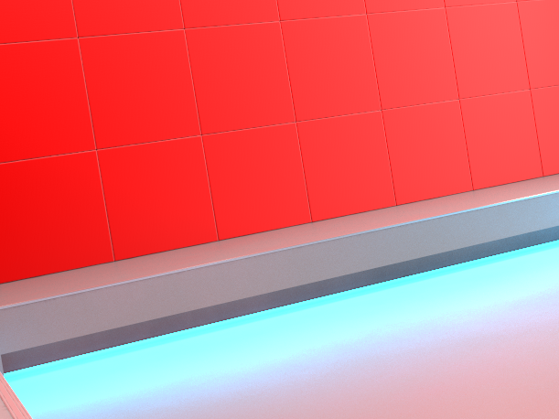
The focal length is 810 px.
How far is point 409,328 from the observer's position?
2538 mm

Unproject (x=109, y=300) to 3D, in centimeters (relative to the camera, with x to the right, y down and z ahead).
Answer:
(-58, 31, 276)

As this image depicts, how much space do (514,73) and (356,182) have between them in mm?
1206

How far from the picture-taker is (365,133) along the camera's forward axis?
414 cm

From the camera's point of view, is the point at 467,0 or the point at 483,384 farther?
the point at 467,0

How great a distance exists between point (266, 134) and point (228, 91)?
283 mm

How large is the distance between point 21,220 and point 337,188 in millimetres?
1540

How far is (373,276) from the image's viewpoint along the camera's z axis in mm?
3448

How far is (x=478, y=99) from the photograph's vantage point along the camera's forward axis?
446cm

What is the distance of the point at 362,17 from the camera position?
4145 millimetres

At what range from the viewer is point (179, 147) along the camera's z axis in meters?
3.71

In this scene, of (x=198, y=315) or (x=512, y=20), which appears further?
(x=512, y=20)

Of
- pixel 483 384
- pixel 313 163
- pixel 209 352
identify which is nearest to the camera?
pixel 483 384

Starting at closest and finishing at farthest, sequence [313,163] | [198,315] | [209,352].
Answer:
[209,352] < [198,315] < [313,163]

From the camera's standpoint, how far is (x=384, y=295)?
3164 mm

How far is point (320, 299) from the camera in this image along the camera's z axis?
3.28 meters

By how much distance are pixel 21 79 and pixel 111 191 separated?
62cm

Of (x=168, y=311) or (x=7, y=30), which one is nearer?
(x=168, y=311)

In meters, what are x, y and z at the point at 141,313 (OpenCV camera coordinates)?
(-0.48, 0.36, 2.80)

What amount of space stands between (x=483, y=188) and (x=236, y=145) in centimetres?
147

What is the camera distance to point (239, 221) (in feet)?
12.6

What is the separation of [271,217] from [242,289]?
0.97 metres

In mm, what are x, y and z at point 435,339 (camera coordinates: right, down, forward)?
(446, 372, 2353)
